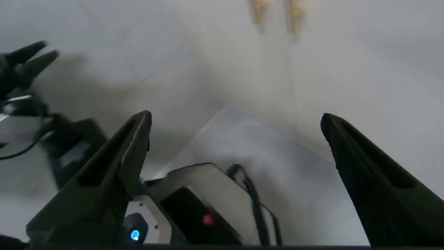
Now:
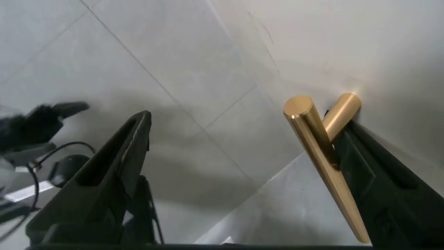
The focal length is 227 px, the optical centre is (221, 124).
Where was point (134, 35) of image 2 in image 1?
out of view
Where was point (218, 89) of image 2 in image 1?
[153, 46]
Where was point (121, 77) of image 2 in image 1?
[60, 26]
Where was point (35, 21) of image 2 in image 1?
out of view
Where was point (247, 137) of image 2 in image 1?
[178, 91]
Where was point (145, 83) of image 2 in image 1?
[85, 34]
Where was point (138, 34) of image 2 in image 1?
out of view
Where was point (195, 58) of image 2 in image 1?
[132, 15]
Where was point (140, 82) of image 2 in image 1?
[80, 33]
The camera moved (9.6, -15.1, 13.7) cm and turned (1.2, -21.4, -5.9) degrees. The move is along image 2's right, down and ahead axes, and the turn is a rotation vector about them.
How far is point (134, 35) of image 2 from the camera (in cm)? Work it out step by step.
Same point in image 1: out of view, so can't triangulate
Depth ≈ 50.5 cm
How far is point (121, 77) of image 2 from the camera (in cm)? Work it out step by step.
Same point in image 1: (60, 26)
Lens distortion: small
With the camera's turn undone = (60, 26) rotated by (-1.2, 21.4, 5.9) degrees = (174, 37)
Parallax in x = 174 - 121 = 53 px
Pixels from centre = 174 - 221 = -47 px
Depth = (focal length · move right - pixels from centre · move ahead) / parallax = (227 · 9.6 - (-47) · 13.7) / 53 = (2179.2 - (-643.9)) / 53 = 2823.1 / 53 = 53.3 cm
